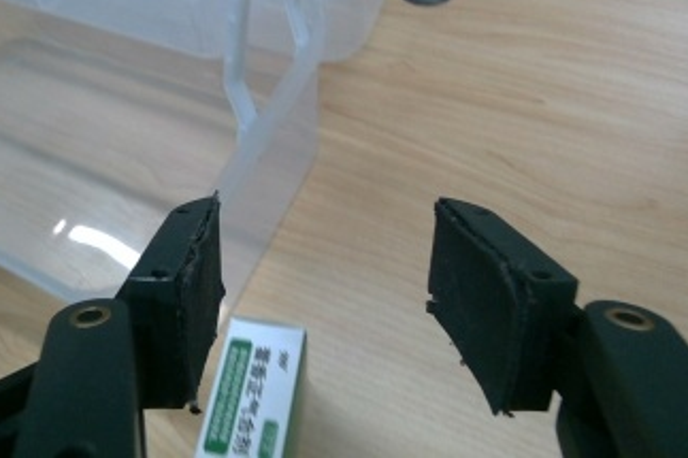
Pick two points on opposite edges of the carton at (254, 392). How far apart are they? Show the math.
Physical size ≈ 2.6 cm
Edges: (214, 385), (291, 400)
Size in pixels = √((291 - 214)² + (400 - 385)²) = 78 px
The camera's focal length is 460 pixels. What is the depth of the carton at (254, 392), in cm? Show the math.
Depth = focal length × physical size / size in pixels = 460 × 2.6 / 78 = 15.3 cm
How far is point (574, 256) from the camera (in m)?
0.261
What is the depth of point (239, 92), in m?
0.194
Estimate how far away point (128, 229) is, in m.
0.295
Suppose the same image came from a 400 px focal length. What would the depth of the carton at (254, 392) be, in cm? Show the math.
Depth = focal length × physical size / size in pixels = 400 × 2.6 / 78 = 13.3 cm
